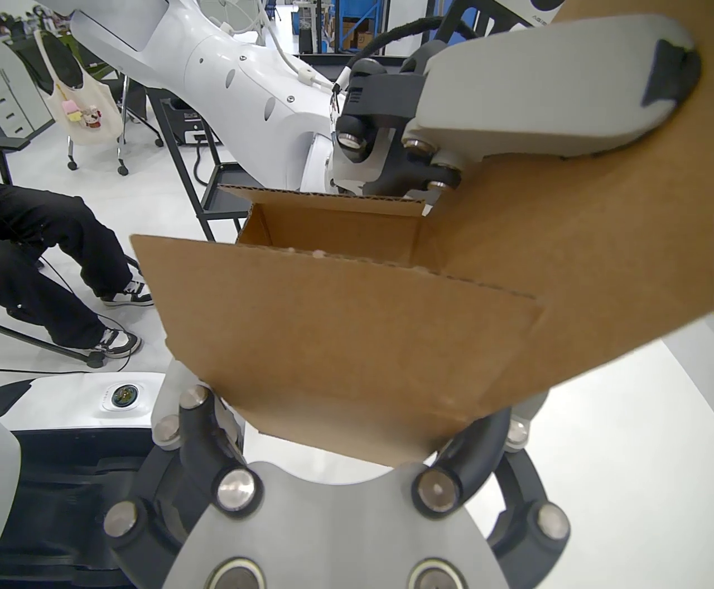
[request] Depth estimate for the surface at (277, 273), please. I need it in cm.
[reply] The z-distance from the camera to the surface at (277, 273) is 5.4 cm.
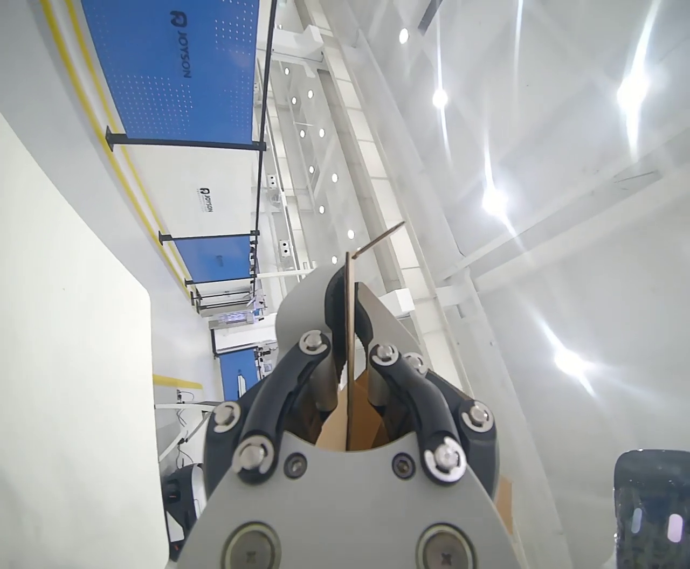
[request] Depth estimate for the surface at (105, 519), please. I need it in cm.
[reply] The z-distance from the camera to the surface at (105, 519) is 31.3 cm.
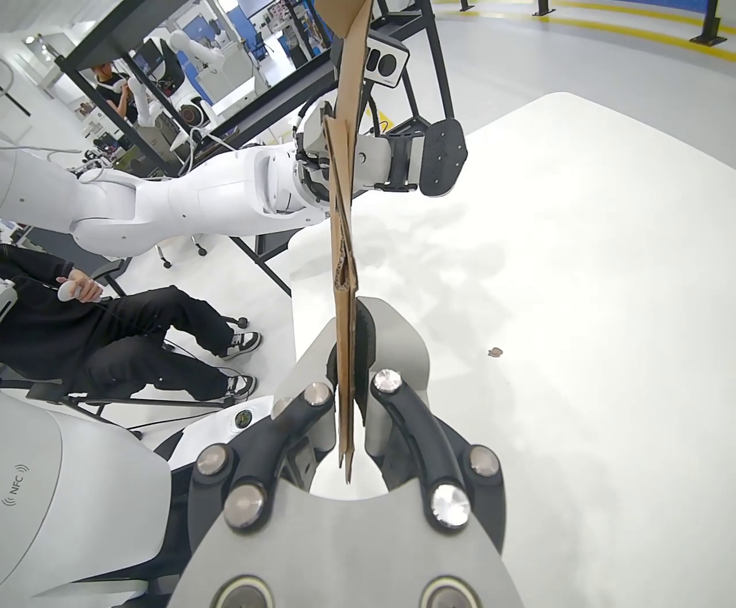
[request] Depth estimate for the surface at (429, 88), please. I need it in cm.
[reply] The z-distance from the camera to the surface at (429, 88) is 180.3 cm.
